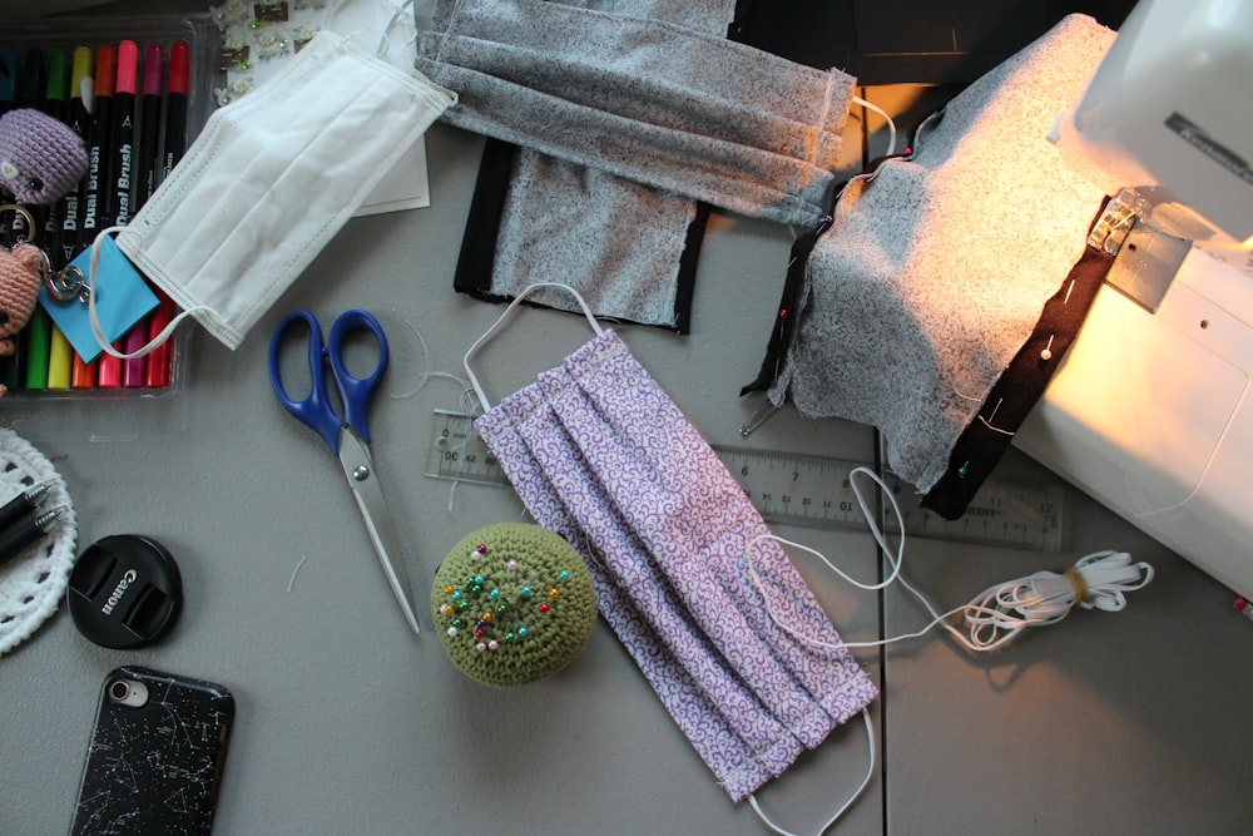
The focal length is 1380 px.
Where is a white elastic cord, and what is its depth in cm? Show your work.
Pixel: (985, 607)
Edge pixels: (748, 577), (1147, 584)
Span in pixels = sqrt((1147 - 748)**2 + (584 - 577)**2) = 399 px
Real span ~ 18.9 cm
Distance from the camera = focal length * real span / span in pixels = 1380 * 18.9 / 399 = 65.4 cm
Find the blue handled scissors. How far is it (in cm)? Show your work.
Pixel: (347, 428)
Edge pixels: (307, 312), (415, 631)
Span in pixels = sqrt((415 - 307)**2 + (631 - 312)**2) = 337 px
Real span ~ 16.4 cm
Distance from the camera = focal length * real span / span in pixels = 1380 * 16.4 / 337 = 67.2 cm
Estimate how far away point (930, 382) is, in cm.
60.1
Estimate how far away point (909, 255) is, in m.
0.602
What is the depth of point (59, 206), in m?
0.689
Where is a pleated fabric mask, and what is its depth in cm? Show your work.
Pixel: (677, 562)
Edge pixels: (508, 310), (805, 746)
Span in pixels = sqrt((805 - 508)**2 + (746 - 310)**2) = 528 px
Real span ~ 25.1 cm
Distance from the camera = focal length * real span / span in pixels = 1380 * 25.1 / 528 = 65.6 cm
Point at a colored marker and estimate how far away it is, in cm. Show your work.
Pixel: (168, 164)
Edge pixels: (158, 387), (181, 41)
Span in pixels = sqrt((181 - 158)**2 + (387 - 41)**2) = 347 px
Real span ~ 17.5 cm
Distance from the camera = focal length * real span / span in pixels = 1380 * 17.5 / 347 = 69.6 cm
